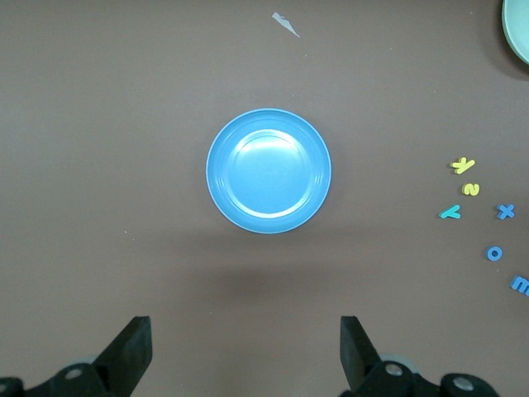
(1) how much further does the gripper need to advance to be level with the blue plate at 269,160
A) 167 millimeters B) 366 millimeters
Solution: B
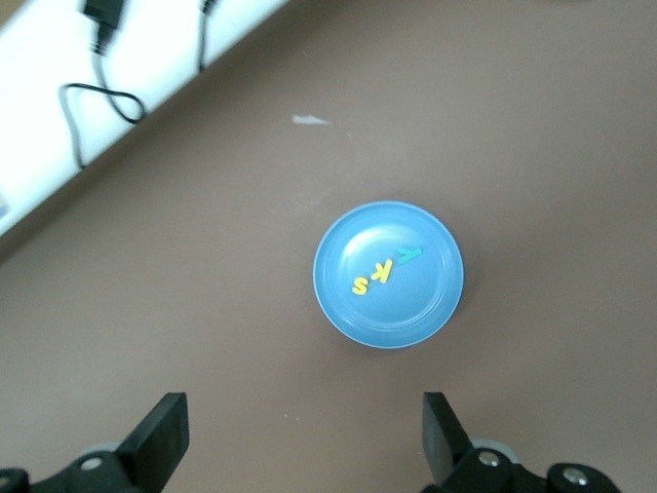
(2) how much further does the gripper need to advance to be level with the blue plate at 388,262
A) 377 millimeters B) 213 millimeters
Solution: A
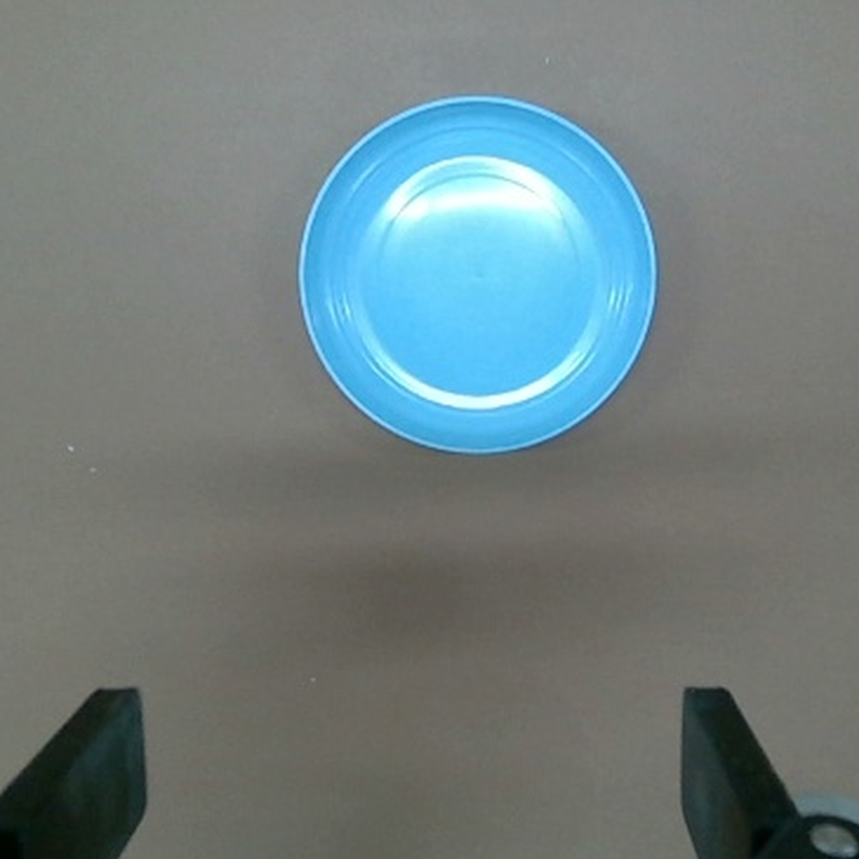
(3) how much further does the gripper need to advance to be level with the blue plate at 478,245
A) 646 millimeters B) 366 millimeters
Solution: B
